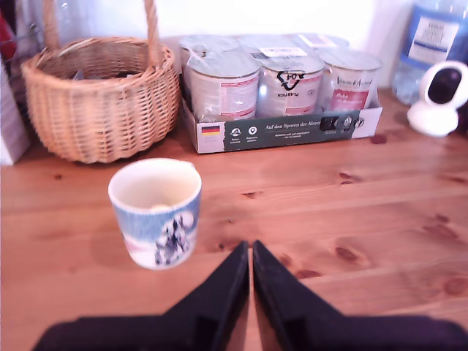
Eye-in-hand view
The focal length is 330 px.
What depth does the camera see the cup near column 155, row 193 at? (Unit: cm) Depth: 35.5cm.
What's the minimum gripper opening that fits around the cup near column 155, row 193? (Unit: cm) About 7.5cm across.
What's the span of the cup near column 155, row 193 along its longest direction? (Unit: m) It measures roughly 0.108m.
